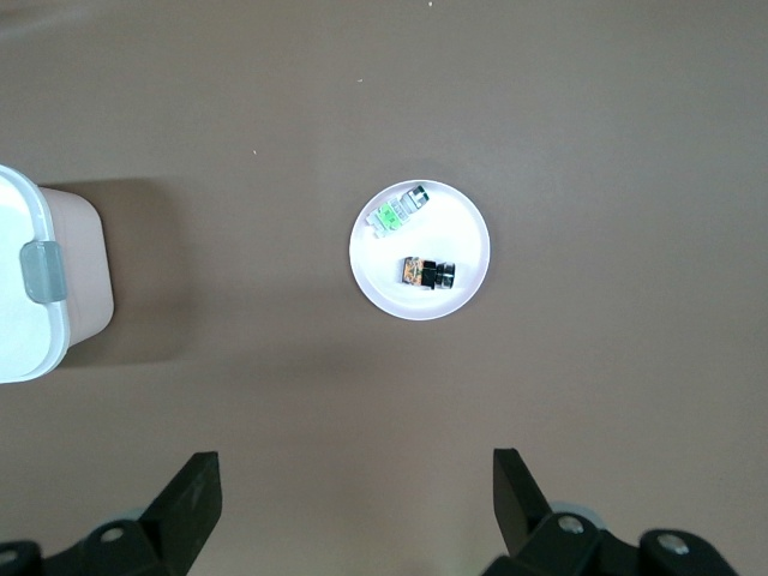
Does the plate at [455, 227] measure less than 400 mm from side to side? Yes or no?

Yes

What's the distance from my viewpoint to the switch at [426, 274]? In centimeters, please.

Its depth is about 61.0 cm.

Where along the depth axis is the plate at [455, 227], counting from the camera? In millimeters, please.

Approximately 619 mm.

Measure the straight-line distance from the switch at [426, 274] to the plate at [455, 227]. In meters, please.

0.074 m or so.

